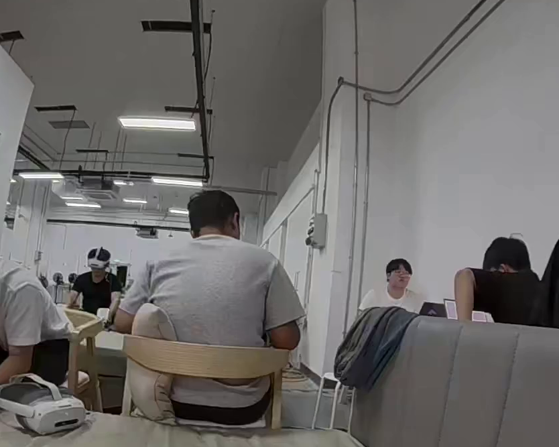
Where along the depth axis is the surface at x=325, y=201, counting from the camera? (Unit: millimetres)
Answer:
It's 4577 millimetres away.
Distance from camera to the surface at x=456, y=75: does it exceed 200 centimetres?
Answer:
Yes
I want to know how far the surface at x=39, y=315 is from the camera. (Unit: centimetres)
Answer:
Maybe 107.6 centimetres.
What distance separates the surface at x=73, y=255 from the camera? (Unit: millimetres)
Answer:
Roughly 6611 millimetres.
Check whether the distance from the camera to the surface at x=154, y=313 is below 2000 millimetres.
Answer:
Yes
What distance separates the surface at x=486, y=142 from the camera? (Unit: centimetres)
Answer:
Roughly 256.5 centimetres from the viewpoint.
